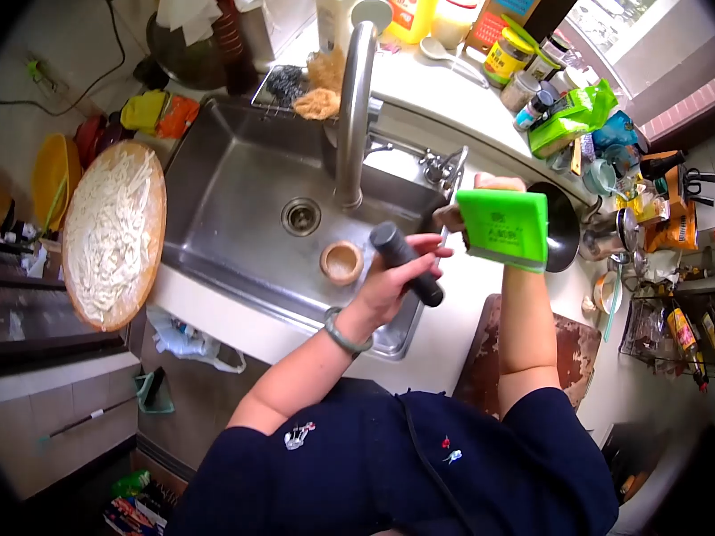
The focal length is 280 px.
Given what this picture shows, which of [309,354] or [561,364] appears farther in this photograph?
[561,364]

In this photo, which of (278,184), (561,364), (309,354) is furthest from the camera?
(278,184)

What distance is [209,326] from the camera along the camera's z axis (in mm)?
508

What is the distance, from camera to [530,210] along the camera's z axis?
0.654 feet

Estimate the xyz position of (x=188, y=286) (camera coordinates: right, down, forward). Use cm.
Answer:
(-36.0, 4.3, 50.8)

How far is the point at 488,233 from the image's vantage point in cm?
26.5

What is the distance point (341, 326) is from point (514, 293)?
229 mm

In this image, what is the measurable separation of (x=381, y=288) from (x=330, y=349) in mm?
97

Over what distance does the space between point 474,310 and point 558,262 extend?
0.715 ft

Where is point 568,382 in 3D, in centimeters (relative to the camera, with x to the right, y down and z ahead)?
(51.1, 28.7, 48.2)

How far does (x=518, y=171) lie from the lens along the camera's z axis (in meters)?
0.53

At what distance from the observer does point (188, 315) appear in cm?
51.0

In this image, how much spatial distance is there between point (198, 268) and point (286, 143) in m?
0.45

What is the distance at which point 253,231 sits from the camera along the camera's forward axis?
0.74 metres

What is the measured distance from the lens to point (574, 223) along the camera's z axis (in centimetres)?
46.9

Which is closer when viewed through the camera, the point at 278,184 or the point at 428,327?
the point at 428,327

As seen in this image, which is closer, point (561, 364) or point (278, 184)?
point (561, 364)

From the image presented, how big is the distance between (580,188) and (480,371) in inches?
18.78

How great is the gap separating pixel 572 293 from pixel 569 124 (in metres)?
0.41

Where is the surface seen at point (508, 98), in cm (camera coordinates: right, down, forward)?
(33.0, -37.0, 45.0)

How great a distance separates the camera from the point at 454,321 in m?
0.52

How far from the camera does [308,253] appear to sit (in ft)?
2.45

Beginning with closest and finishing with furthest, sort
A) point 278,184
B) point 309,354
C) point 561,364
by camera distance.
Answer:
point 309,354 < point 561,364 < point 278,184
